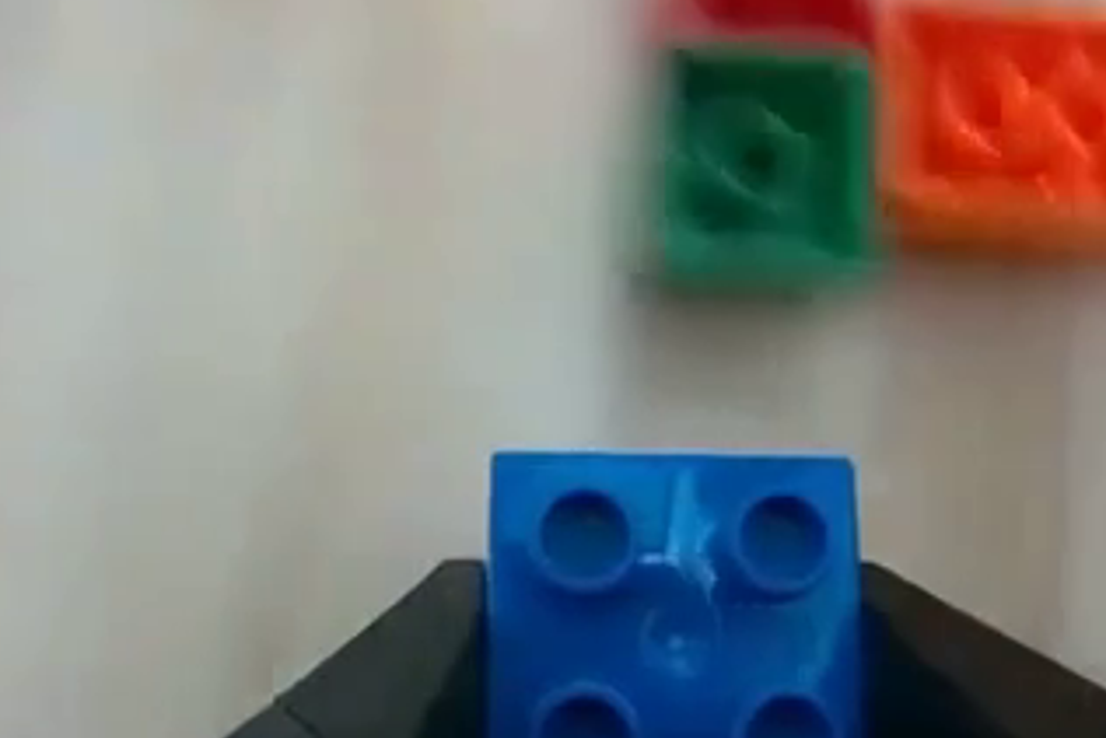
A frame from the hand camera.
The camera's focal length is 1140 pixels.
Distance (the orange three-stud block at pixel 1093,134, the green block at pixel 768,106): 2 in
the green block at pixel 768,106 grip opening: 1 in
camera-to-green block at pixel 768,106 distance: 6 in
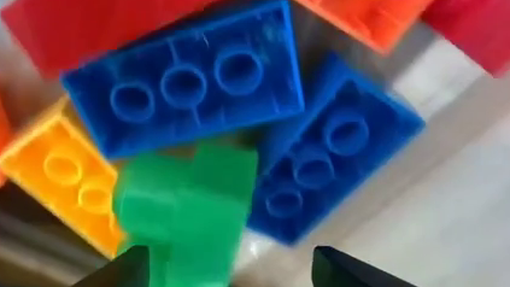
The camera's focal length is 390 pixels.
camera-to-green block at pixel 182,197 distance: 4 in
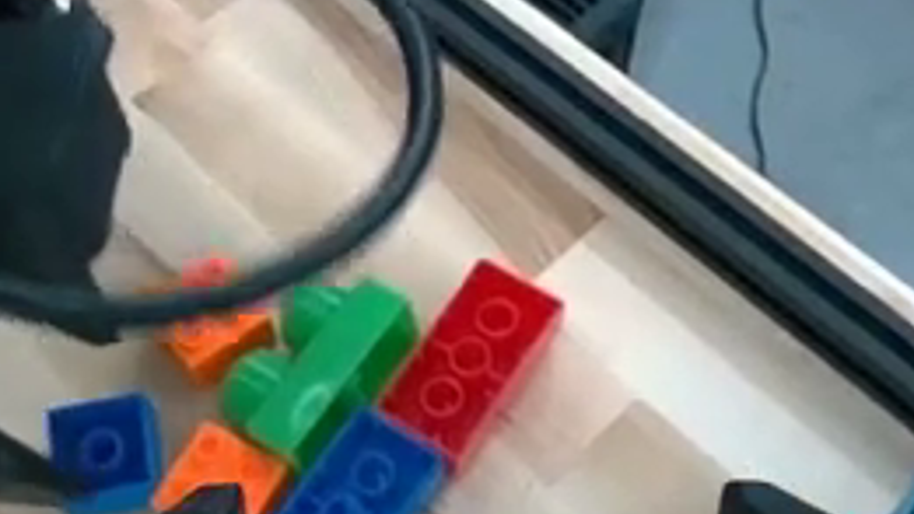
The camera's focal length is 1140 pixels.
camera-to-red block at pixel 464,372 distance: 14 in
